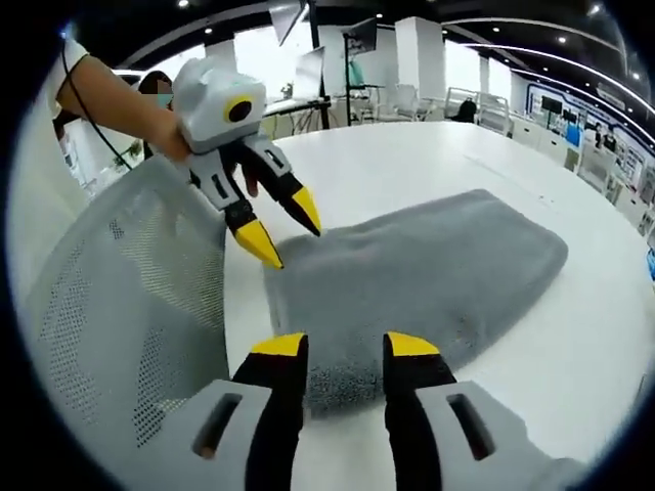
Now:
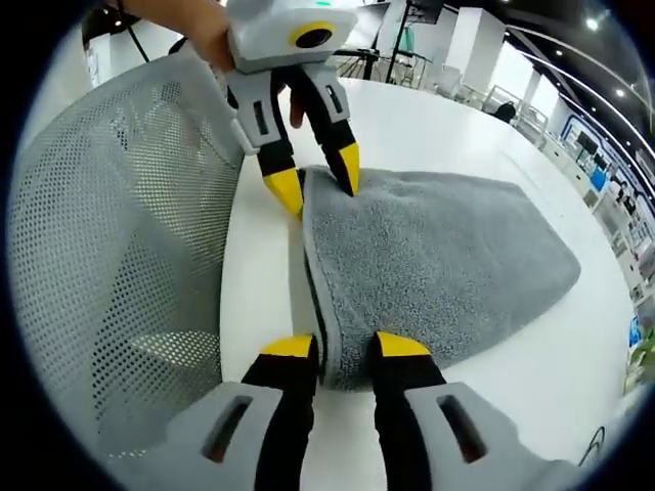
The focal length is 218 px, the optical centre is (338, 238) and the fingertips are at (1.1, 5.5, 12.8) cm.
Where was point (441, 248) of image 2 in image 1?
[405, 285]
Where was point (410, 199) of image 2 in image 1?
[367, 250]
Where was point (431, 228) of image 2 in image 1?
[391, 269]
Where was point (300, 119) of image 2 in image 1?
[255, 187]
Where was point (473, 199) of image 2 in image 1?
[431, 228]
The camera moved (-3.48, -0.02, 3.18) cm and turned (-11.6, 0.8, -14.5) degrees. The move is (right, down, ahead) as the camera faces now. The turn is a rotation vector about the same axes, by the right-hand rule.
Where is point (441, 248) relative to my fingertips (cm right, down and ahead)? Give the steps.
In image 1: (405, 285)
Lens distortion: too large to triangulate
Depth by eye ≈ 16.7 cm
Right of the camera ≈ 8.6 cm
Down from the camera ≈ 0.8 cm
Offset = (right, down, depth) - fingertips = (8.6, 0.8, 16.7) - (1.1, 5.5, 12.8) = (7.5, -4.7, 3.9) cm
If I closed now, would that point be between the fingertips? no
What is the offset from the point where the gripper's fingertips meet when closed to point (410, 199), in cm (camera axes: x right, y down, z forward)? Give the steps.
In image 1: (367, 250)
Lens distortion: small
Without the rotation = (367, 250) rotated by (11.6, -0.8, 14.5) degrees = (366, 213)
Disparity in x = 366 - 410 = -44 px
Pixels from centre = 366 - 338 = 28 px
Depth = (focal length · move right - pixels from centre · move ahead) / disparity = (218 · (-3.48) - 28 · 3.18) / (-44) = (-758.64 - 89.04) / (-44) = -847.68 / (-44) = 19.3 cm
Right of the camera ≈ 6.7 cm
Down from the camera ≈ -3.6 cm
Offset = (right, down, depth) - fingertips = (6.7, -3.6, 19.3) - (1.1, 5.5, 12.8) = (5.6, -9.1, 6.5) cm
If I closed now, would that point be between the fingertips? no
